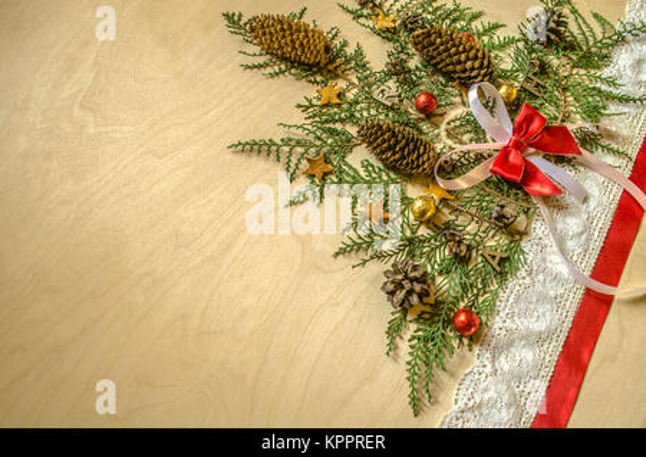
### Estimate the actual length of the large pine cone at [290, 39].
I'd say 6.5 centimeters.

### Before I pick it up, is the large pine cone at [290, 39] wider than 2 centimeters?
yes

